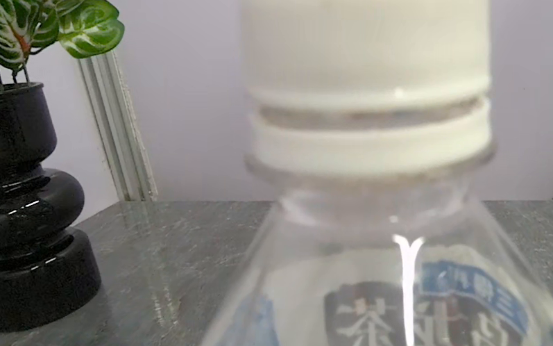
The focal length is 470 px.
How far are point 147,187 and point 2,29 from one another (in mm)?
399

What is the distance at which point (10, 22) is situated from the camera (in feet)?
1.27

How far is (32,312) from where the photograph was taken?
1.452 ft

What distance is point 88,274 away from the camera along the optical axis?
473 millimetres

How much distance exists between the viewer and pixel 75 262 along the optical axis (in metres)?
0.46

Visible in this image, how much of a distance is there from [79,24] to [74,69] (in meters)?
0.31

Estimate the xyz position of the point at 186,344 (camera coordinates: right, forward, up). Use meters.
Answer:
(-0.062, 0.374, -0.121)

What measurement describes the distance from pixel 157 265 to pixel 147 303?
0.235 feet

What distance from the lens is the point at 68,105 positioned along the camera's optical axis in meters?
0.71

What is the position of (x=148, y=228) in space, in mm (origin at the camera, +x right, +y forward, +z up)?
(-144, 618, -64)

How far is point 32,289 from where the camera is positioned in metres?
0.44

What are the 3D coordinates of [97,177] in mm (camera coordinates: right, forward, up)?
(-239, 746, -8)

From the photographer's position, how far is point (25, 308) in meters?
0.44

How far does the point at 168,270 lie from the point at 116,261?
0.240 feet

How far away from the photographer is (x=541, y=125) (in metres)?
0.52

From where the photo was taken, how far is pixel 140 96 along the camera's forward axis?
0.73m

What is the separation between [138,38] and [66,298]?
372 millimetres
